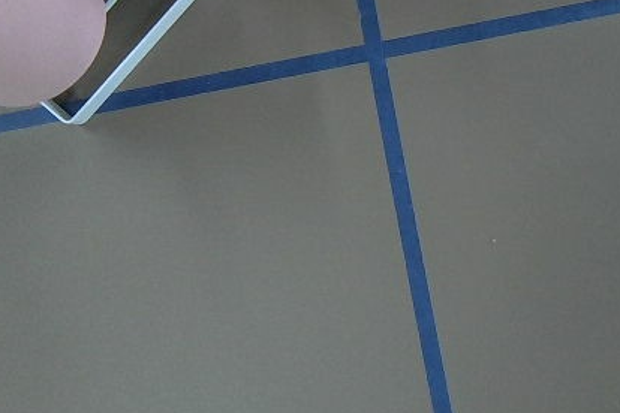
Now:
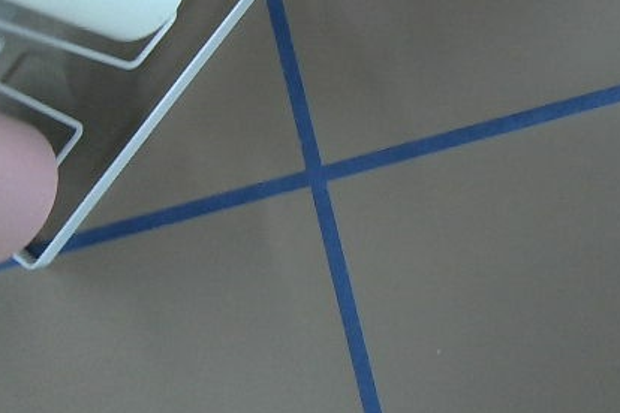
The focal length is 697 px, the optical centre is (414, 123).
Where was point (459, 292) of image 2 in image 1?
[517, 184]
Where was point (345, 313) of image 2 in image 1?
[395, 197]
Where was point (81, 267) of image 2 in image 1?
[119, 128]
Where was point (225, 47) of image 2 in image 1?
out of view
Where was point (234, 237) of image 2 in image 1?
[283, 109]
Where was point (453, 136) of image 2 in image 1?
[523, 20]
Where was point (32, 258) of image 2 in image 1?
[67, 114]
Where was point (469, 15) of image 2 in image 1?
out of view
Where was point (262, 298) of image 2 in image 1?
[310, 175]
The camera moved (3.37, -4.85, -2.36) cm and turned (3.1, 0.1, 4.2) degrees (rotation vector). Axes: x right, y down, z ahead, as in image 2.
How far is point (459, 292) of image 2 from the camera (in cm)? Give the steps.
Same point in image 1: (517, 184)
Lens distortion: small
Corrected for the turn = (517, 184) rotated by (-3.1, -0.1, -4.2) degrees = (522, 214)
Parallax in y = 214 − 292 = -78 px
Pixels from centre = 214 − 123 = 91 px
Depth = (focal length × move down − pixels from centre × move ahead) ÷ parallax = (697 × (-4.85) − 91 × (-2.36)) ÷ (-78) = (-3380.45 − (-214.76)) ÷ (-78) = -3165.69 ÷ (-78) = 40.6 cm
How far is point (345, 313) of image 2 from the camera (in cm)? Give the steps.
Same point in image 1: (395, 197)
Lens distortion: small
Corrected for the turn = (395, 197) rotated by (-3.1, -0.1, -4.2) degrees = (401, 237)
Parallax in y = 237 − 313 = -76 px
Pixels from centre = 237 − 123 = 114 px
Depth = (focal length × move down − pixels from centre × move ahead) ÷ parallax = (697 × (-4.85) − 114 × (-2.36)) ÷ (-76) = (-3380.45 − (-269.04)) ÷ (-76) = -3111.41 ÷ (-76) = 40.9 cm
